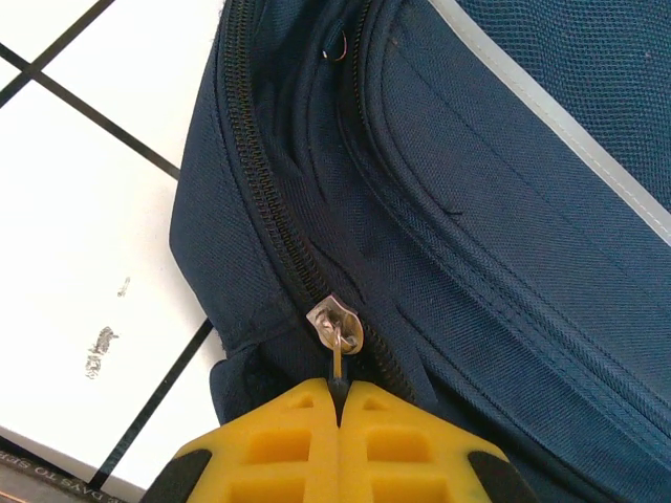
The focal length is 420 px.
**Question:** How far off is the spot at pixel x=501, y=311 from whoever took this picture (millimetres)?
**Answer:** 143 mm

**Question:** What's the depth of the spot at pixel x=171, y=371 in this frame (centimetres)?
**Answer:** 14.0 cm

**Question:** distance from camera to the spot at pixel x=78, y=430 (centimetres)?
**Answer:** 13.0 cm

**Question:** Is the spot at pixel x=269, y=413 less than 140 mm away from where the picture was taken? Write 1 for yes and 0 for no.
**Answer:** 1

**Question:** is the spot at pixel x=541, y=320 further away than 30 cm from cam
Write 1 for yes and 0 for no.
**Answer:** 0

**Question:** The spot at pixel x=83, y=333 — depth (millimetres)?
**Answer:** 134 mm

